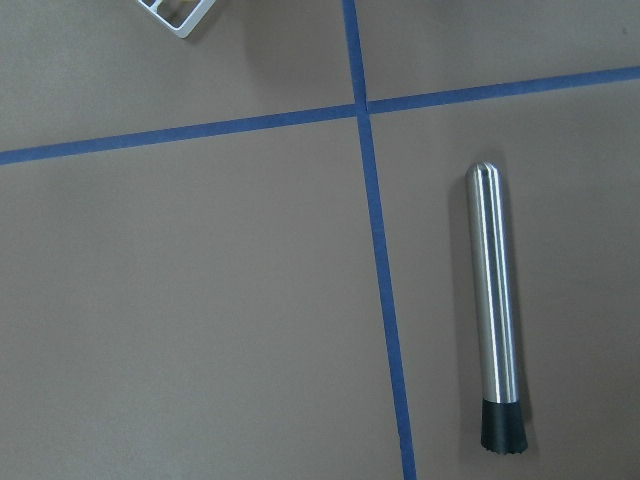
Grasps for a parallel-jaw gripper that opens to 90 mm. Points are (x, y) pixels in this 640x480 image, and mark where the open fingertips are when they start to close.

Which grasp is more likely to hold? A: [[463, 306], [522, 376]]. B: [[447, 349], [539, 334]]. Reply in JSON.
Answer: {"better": "B", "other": "slips"}

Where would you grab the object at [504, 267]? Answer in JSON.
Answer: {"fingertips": [[459, 306], [522, 302]]}

